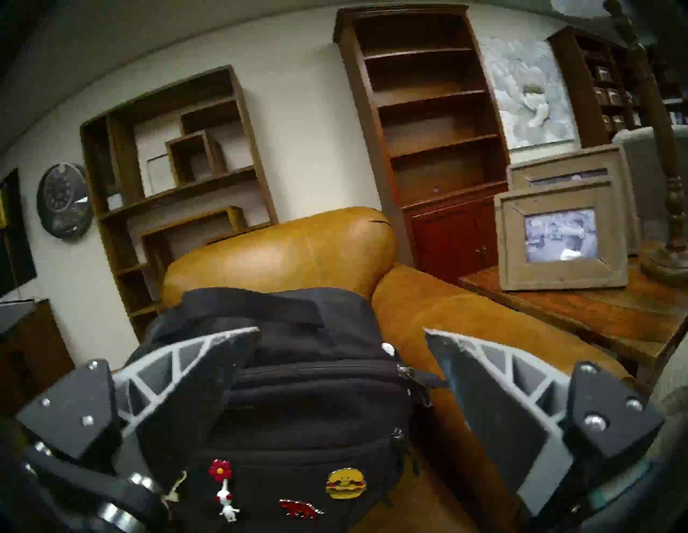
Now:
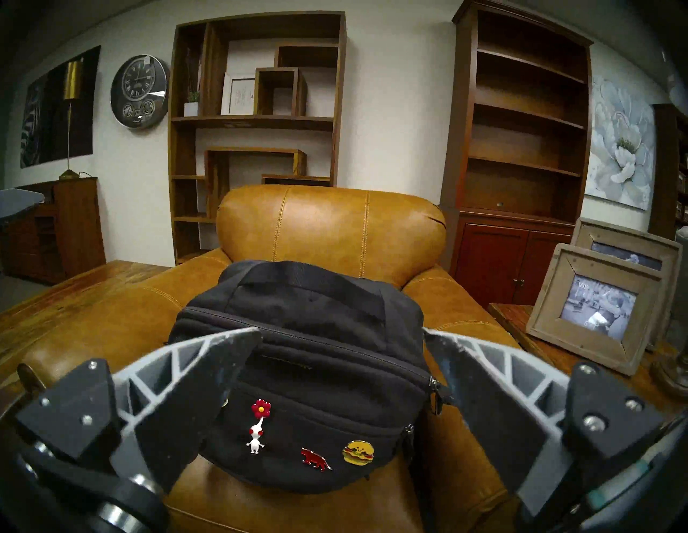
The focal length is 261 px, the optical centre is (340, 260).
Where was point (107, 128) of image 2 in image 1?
[43, 246]
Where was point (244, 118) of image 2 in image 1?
[168, 193]
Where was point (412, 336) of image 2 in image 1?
[360, 329]
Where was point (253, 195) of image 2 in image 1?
[193, 261]
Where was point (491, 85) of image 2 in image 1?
[387, 86]
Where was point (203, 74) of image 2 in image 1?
[117, 164]
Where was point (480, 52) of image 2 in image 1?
[366, 60]
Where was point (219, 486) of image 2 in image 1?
out of view
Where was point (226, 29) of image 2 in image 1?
[127, 115]
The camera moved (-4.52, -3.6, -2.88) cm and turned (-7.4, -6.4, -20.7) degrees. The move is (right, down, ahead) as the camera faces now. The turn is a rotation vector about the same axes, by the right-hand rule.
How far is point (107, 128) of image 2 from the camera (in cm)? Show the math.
Match in image 1: (43, 246)
Lens distortion: too large to triangulate
Estimated depth ≈ 181.2 cm
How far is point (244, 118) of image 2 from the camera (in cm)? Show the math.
Match in image 1: (168, 193)
Lens distortion: too large to triangulate
Estimated depth ≈ 148.7 cm
